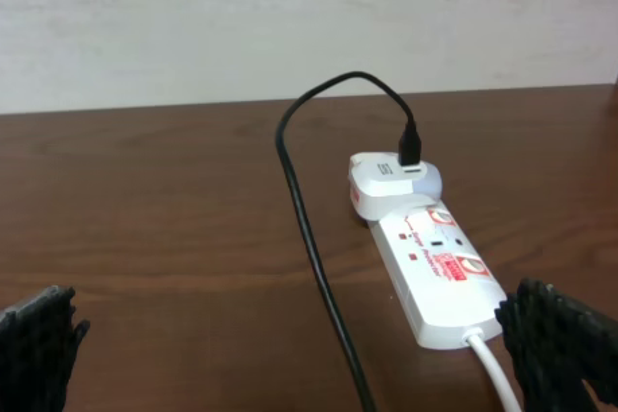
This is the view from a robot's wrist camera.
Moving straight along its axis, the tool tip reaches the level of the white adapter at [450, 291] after 0.151 m.
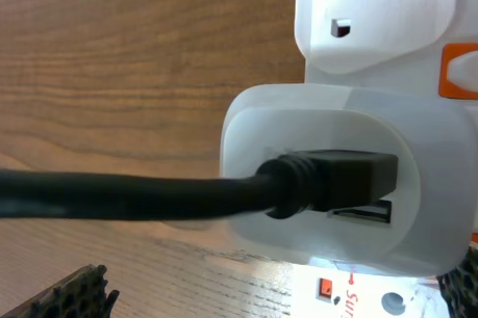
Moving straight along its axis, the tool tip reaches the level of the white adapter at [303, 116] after 0.008 m.
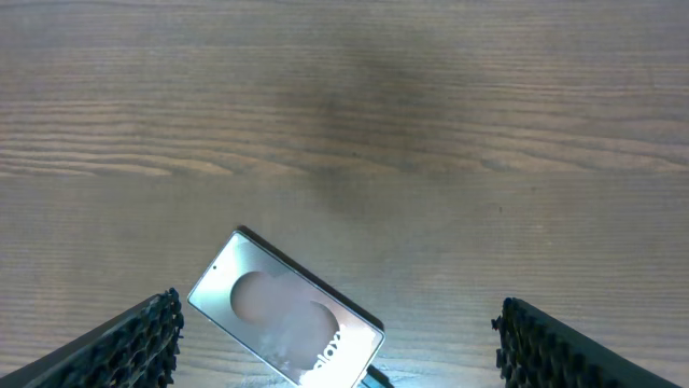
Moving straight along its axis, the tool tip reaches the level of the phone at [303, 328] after 0.147 m.
